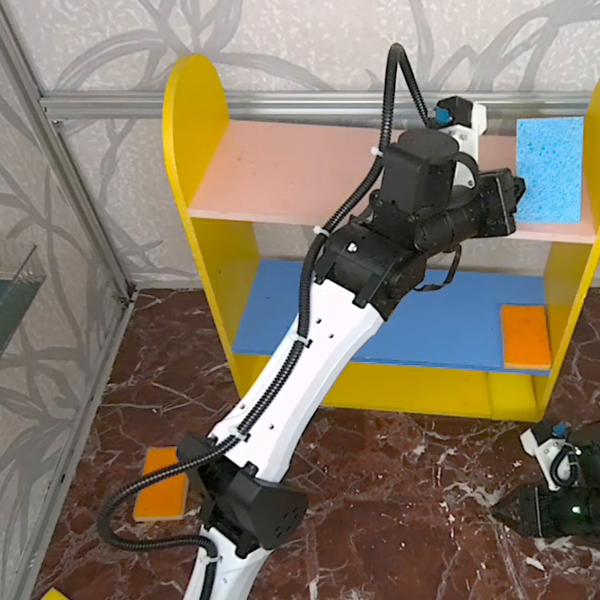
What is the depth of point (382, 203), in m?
0.577
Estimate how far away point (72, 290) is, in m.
1.105
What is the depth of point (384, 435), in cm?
102.0
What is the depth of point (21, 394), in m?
0.960
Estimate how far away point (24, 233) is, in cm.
96.0
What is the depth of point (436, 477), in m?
0.974
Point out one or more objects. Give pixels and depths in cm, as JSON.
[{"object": "yellow orange sponge", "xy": [524, 329], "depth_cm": 95.9}]
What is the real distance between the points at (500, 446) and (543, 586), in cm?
22.6
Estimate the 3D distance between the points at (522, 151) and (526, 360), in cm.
32.4
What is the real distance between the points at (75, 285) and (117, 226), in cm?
13.5
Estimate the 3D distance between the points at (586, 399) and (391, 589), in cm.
46.5
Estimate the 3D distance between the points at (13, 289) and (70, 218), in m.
0.417
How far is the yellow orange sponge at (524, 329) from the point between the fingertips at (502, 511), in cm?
27.7
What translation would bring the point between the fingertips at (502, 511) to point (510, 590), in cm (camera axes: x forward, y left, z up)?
0.1, -1.1, -11.1
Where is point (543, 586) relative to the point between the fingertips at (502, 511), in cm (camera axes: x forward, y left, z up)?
0.6, -5.9, -10.6
